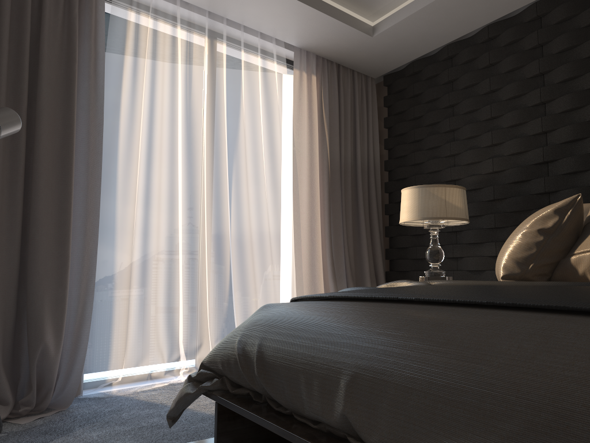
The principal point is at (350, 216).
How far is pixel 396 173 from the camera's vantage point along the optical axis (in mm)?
4455

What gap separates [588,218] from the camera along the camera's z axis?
2.11m

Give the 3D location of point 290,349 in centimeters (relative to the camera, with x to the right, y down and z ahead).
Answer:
(-18, 39, 149)

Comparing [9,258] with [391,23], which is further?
[391,23]

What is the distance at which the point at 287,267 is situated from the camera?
390cm

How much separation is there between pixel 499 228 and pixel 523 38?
132 cm

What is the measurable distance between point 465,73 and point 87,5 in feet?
8.55

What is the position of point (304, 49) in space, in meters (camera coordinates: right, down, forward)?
(-0.38, -1.37, 4.15)

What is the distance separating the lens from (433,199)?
3.19 meters

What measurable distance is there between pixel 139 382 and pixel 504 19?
11.3 feet

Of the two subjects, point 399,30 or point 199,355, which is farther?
point 399,30

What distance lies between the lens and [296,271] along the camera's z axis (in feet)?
12.9

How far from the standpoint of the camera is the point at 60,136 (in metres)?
2.74

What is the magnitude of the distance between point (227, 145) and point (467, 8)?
76.2 inches

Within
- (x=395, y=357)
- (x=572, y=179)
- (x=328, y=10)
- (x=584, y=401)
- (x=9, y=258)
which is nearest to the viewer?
(x=584, y=401)

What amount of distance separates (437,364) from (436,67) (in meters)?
3.49

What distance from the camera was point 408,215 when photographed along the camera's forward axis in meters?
3.27

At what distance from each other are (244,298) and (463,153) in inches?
76.9

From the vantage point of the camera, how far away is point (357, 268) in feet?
14.3

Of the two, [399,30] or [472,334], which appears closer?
[472,334]

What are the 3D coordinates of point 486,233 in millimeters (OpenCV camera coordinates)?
(976, 125, 3644)

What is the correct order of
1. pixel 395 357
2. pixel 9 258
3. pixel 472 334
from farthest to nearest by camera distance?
pixel 9 258 → pixel 395 357 → pixel 472 334

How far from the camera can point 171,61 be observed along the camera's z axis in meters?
3.34
